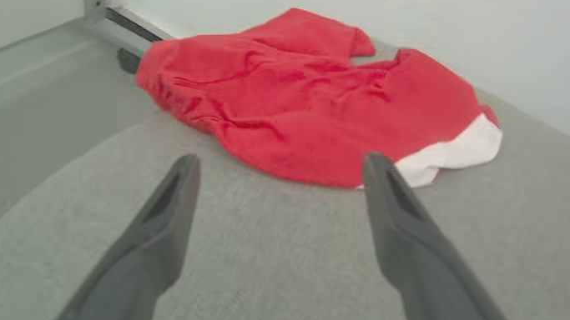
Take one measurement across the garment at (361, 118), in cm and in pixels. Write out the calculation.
True size ≈ 31.1 cm
Edges: (152, 46), (488, 162)
Size in the image = sqrt((488 - 152)^2 + (162 - 46)^2) = 355 px
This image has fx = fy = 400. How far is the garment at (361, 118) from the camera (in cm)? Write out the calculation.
Depth = focal length * true size / size in the image = 400 * 31.1 / 355 = 35.0 cm
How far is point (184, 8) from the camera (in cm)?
84.3
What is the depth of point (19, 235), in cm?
24.7
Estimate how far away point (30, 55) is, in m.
0.859
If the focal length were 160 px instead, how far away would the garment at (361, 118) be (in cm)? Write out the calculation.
Depth = focal length * true size / size in the image = 160 * 31.1 / 355 = 14.0 cm
